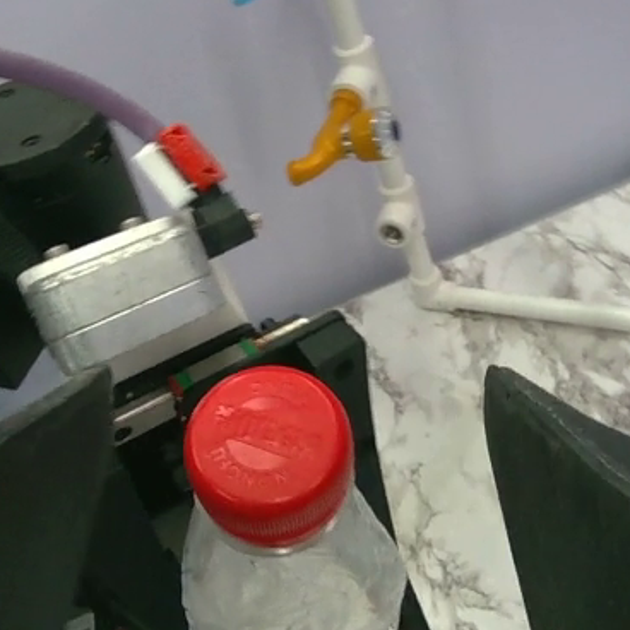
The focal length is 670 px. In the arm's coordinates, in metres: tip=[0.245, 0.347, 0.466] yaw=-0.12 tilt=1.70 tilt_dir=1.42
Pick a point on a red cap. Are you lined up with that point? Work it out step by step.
Red cap: pixel (269, 445)
Spot straight below the gripper: (399, 607)
Error right in the picture ≈ -0.002 m
Error up in the picture ≈ -0.024 m, after correcting for the viewing angle (in raw pixels, the point is above the landing spot)
Picture right, in the arm's axes = (cos(yaw), sin(yaw)) = (cos(-0.12), sin(-0.12)) = (0.993, -0.120)
Picture up, in the arm's axes = (-sin(yaw), cos(yaw)) = (0.120, 0.993)
Move = error right × picture right + error up × picture up = -0.002 × (0.993, -0.120) + (-0.024) × (0.120, 0.993) = (-0.005, -0.024) m
Target = tip + move = (0.245, 0.347) + (-0.005, -0.024) = (0.240, 0.323) m
Length of the move = √((-0.005)² + (-0.024)²) = 0.025 m
Lined up (within 0.02 m)? 0.025 ≥ 0.02, so no
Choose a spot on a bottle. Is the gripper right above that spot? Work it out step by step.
Bottle: pixel (295, 577)
Spot straight below the gripper: (399, 607)
Error right in the picture ≈ -0.008 m
Error up in the picture ≈ -0.031 m, after correcting for the viewing angle (in raw pixels, the point is above the landing spot)
Picture right, in the arm's axes = (cos(yaw), sin(yaw)) = (cos(-0.12), sin(-0.12)) = (0.993, -0.120)
Picture up, in the arm's axes = (-sin(yaw), cos(yaw)) = (0.120, 0.993)
Move = error right × picture right + error up × picture up = -0.008 × (0.993, -0.120) + (-0.031) × (0.120, 0.993) = (-0.012, -0.030) m
Target = tip + move = (0.245, 0.347) + (-0.012, -0.030) = (0.233, 0.317) m
Length of the move = √((-0.012)² + (-0.030)²) = 0.032 m
Lined up (within 0.02 m)? 0.032 ≥ 0.02, so no
